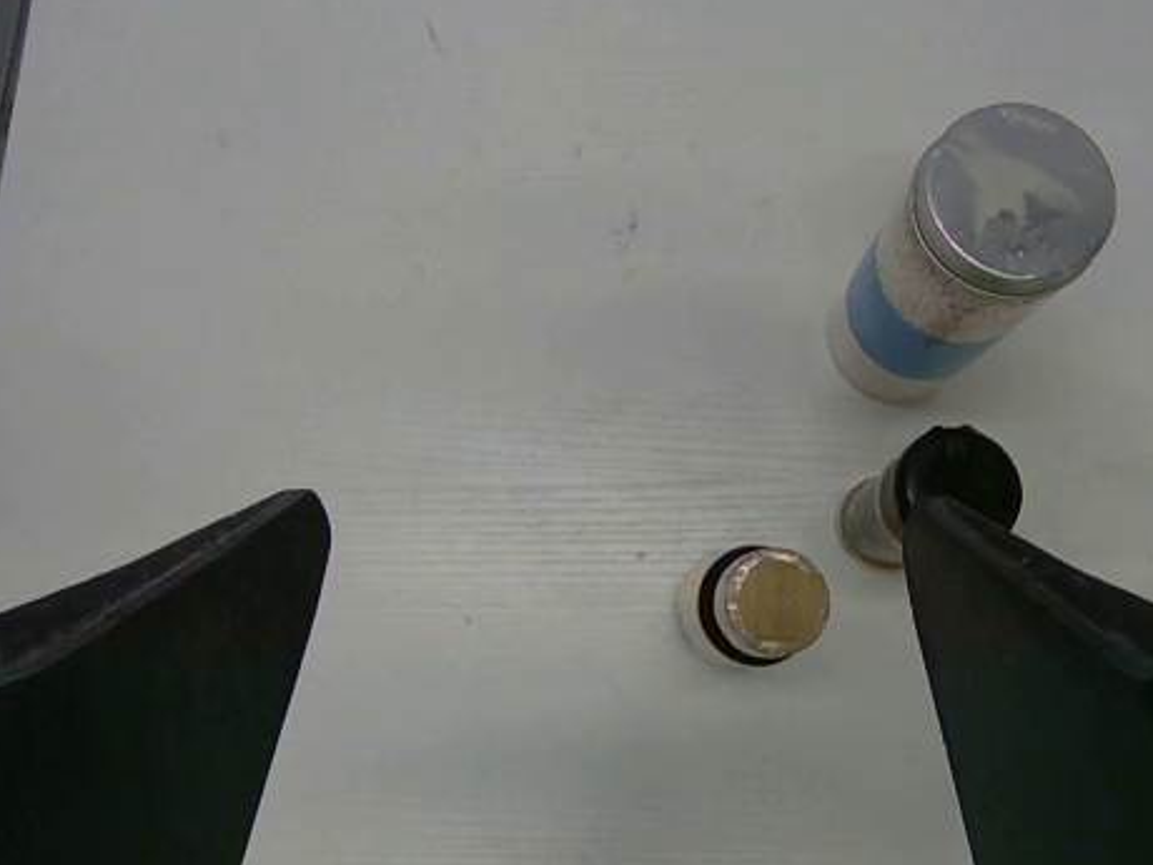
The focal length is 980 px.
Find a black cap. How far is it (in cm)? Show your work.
Pixel: (958, 465)
Edges: (896, 473), (1018, 479)
Size in the image = √((1018 - 896)² + (479 - 473)²) = 122 px
True size ≈ 3.9 cm
Distance from the camera = focal length · true size / size in the image = 980 · 3.9 / 122 = 31.3 cm
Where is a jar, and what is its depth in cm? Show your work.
Pixel: (1008, 206)
Edges: (907, 192), (1022, 317)
Size in the image = √((1022 - 907)² + (317 - 192)²) = 170 px
True size ≈ 5.3 cm
Distance from the camera = focal length · true size / size in the image = 980 · 5.3 / 170 = 30.6 cm
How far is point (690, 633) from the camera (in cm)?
39.3
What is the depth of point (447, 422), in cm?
41.5
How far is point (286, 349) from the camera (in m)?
0.421
